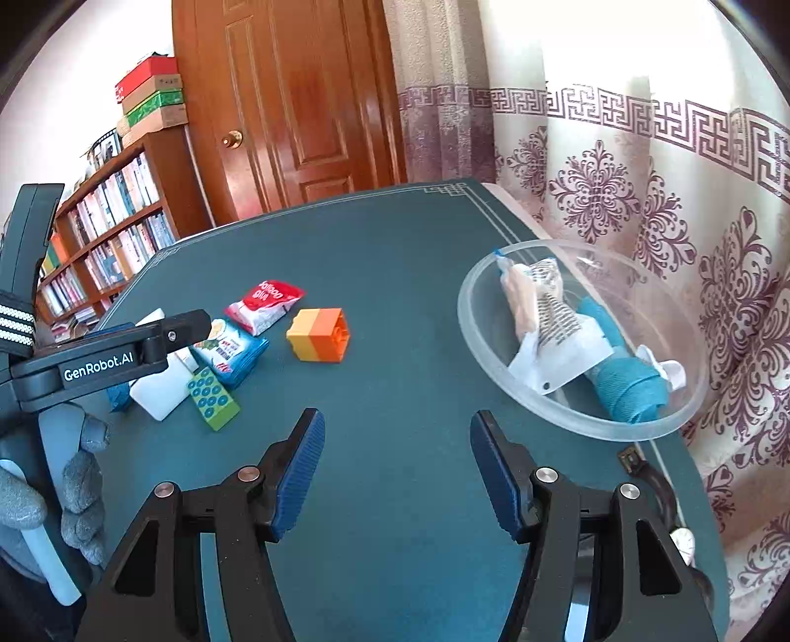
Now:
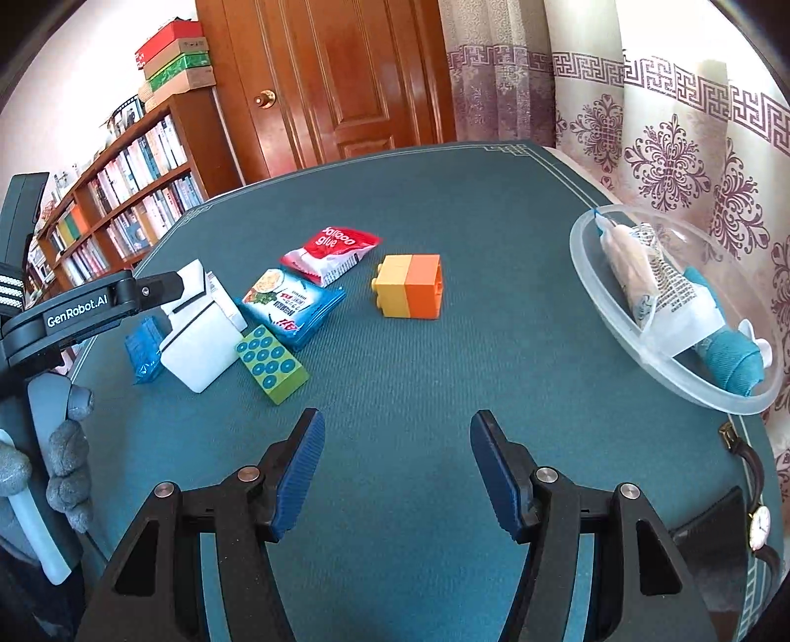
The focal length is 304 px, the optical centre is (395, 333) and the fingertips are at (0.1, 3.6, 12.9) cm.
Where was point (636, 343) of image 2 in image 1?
[506, 381]
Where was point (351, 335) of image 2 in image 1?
[273, 376]
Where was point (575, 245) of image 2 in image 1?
[465, 292]
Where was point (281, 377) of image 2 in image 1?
[218, 409]
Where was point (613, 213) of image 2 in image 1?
[521, 251]
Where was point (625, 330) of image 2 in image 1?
[496, 370]
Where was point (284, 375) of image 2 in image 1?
[220, 407]
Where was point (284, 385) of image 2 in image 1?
[219, 416]
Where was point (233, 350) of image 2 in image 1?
[185, 387]
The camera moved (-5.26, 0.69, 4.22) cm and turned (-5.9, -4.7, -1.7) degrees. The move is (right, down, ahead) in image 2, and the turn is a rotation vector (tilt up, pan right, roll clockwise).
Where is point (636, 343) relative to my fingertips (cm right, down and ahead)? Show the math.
Same point in image 1: (506, 381)
Lens distortion: too large to triangulate
Estimated depth ≈ 12.5 cm
Right of the camera ≈ 12.9 cm
Down from the camera ≈ 0.5 cm
Offset = (right, down, depth) - fingertips = (12.9, 0.5, 12.5) - (0.1, 3.6, 12.9) = (12.8, -3.1, -0.4) cm
Would the fingertips close on that exact spot? no
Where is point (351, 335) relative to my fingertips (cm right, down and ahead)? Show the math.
Same point in image 1: (273, 376)
Lens distortion: too large to triangulate
Estimated depth ≈ 20.9 cm
Right of the camera = (x - centre x) * depth / focal length = (351 - 395) * 20.9 / 304 = -3.0 cm
Down from the camera = (y - centre y) * depth / focal length = (335 - 333) * 20.9 / 304 = 0.1 cm
Offset = (right, down, depth) - fingertips = (-3.0, 0.1, 20.9) - (0.1, 3.6, 12.9) = (-3.1, -3.5, 8.0) cm
Would the fingertips close on that exact spot? no
